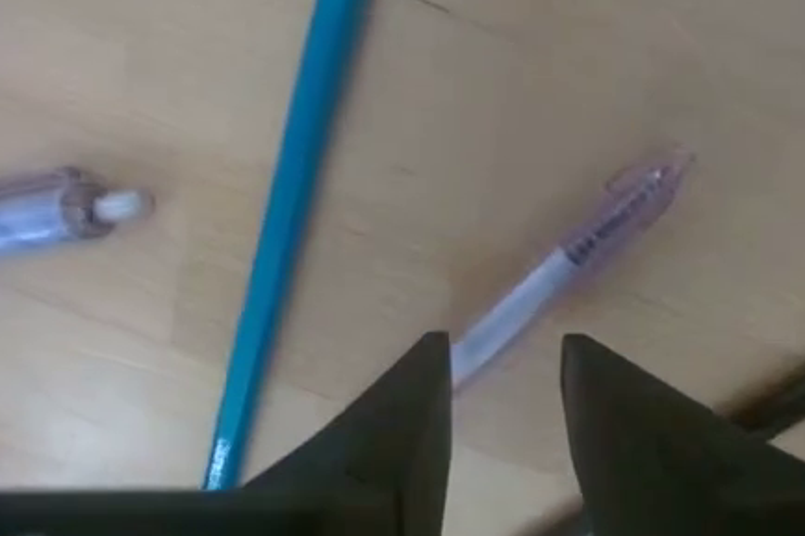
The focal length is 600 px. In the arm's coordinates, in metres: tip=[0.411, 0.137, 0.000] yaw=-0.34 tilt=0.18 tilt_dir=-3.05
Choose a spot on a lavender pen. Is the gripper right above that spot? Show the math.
Lavender pen: at (566, 269)
Going straight down, the gripper lands at: (524, 345)
Gap right in the picture ≈ 0.007 m
Gap up in the picture ≈ 0.016 m
Picture right, in the arm's axes = (cos(yaw), sin(yaw)) = (cos(-0.34), sin(-0.34)) = (0.943, -0.333)
Picture up, in the arm's axes = (-sin(yaw), cos(yaw)) = (0.333, 0.943)
Move = gap right · picture right + gap up · picture up = 0.007 · (0.943, -0.333) + 0.016 · (0.333, 0.943) = (0.012, 0.013) m
Goal = tip + move = (0.411, 0.137) + (0.012, 0.013) = (0.423, 0.150) m
Length of the move = √(0.012² + 0.013²) = 0.018 m
Lined up (within 0.02 m)? 0.018 < 0.02, so yes
